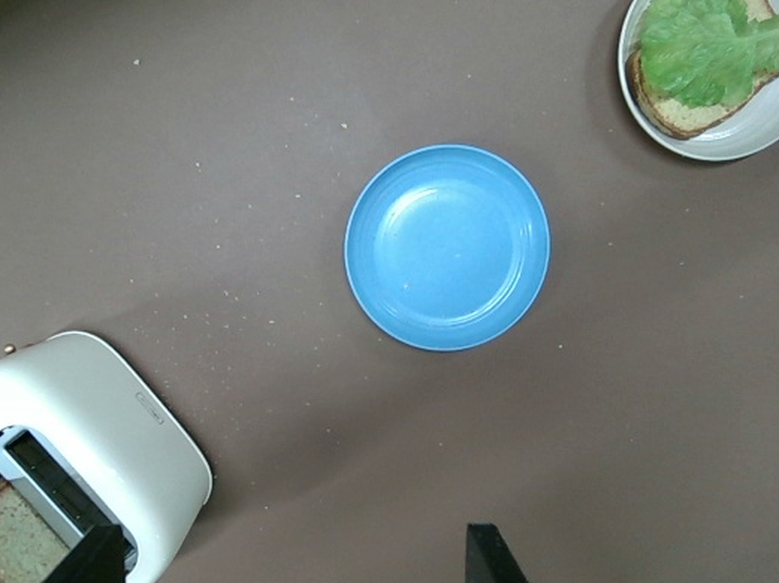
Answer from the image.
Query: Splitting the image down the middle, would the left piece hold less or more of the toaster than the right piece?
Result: more
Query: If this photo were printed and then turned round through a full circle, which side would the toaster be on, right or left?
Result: left
